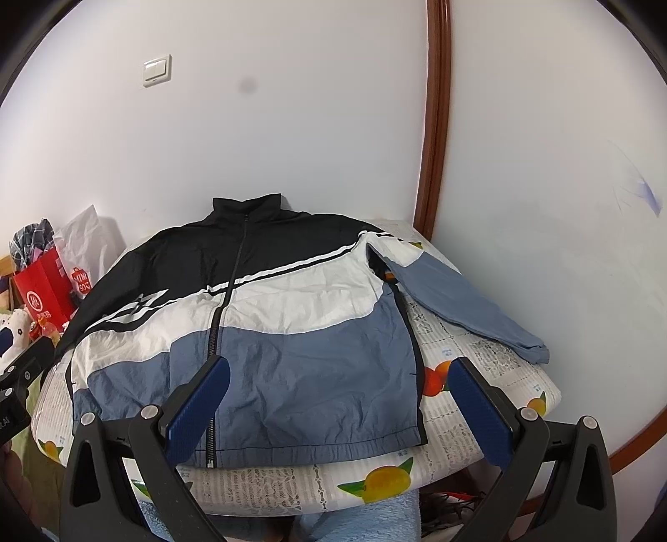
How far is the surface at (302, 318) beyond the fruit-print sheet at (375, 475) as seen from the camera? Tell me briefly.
Depth difference is 0.181 metres.
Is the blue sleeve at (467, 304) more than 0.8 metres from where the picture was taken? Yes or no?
no
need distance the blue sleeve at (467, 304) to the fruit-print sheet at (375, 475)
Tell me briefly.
It's about 0.342 metres.
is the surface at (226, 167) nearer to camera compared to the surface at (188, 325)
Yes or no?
no
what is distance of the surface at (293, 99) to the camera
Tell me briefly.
That's 0.568 metres.
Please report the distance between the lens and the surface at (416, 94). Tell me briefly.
Looks like 0.617 metres.
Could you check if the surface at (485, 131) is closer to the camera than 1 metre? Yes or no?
yes
